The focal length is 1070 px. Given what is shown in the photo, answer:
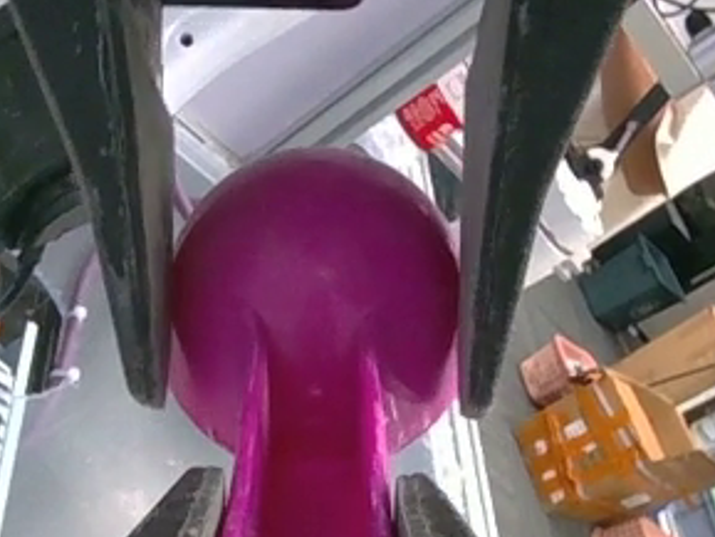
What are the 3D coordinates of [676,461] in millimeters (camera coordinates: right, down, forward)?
(1047, 638, 3485)

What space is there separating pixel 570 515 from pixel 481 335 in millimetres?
3525

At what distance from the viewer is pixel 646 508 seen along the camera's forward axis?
366.0 cm

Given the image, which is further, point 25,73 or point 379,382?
point 25,73

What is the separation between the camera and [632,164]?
153.9 cm

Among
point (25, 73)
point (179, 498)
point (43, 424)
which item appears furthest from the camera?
point (43, 424)

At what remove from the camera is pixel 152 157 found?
0.560ft

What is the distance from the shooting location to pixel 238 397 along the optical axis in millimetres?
177

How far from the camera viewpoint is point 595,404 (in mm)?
3528

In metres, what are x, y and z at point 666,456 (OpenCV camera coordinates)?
(0.997, 0.611, 3.426)

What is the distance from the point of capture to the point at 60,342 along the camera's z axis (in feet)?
1.86

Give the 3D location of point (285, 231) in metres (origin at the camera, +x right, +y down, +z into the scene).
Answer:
(-0.012, -0.006, 0.182)

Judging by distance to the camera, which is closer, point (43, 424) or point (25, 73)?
point (25, 73)

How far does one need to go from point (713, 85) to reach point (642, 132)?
51.5 cm

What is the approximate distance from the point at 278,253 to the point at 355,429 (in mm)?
42

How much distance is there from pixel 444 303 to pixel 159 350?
4.9cm

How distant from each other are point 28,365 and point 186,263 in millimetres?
382

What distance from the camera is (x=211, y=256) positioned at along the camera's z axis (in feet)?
0.60

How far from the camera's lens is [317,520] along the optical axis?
0.409 ft

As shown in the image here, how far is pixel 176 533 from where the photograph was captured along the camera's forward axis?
11.0 centimetres

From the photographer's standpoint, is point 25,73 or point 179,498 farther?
point 25,73

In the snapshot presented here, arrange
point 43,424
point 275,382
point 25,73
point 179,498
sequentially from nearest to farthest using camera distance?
1. point 179,498
2. point 275,382
3. point 25,73
4. point 43,424

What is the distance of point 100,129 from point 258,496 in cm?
6.0
